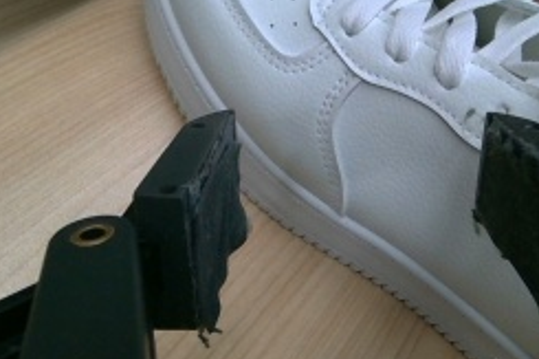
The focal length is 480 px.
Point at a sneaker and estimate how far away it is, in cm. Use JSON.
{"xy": [311, 36], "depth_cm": 14.6}
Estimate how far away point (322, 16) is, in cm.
14.6
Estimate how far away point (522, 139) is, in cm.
8.7
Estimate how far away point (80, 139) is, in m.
0.172
